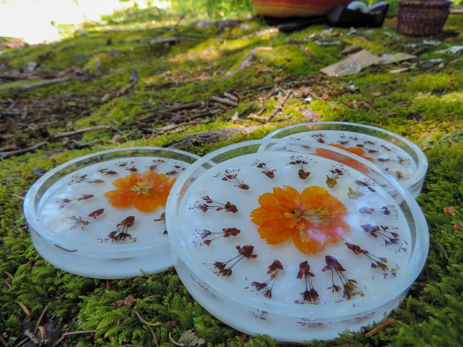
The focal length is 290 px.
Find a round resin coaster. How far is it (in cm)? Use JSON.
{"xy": [293, 239], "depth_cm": 11.3}
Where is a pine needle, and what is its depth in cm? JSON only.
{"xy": [379, 327], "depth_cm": 9.6}
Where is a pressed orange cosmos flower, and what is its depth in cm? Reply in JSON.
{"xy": [301, 217], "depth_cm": 11.9}
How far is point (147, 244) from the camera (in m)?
0.123
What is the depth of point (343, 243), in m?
0.113
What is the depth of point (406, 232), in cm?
11.9
